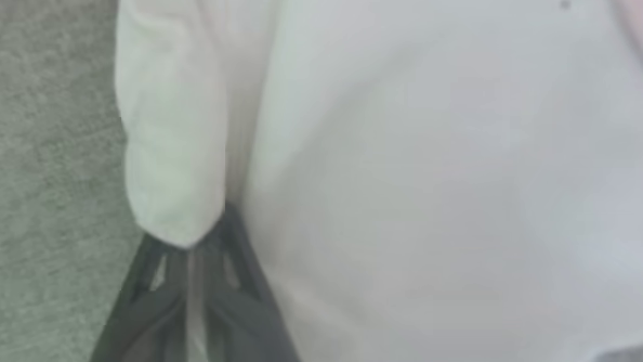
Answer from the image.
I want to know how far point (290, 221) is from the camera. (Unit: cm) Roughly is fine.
10 cm
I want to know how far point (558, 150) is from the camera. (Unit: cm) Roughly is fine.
11 cm
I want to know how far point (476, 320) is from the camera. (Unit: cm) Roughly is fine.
11 cm
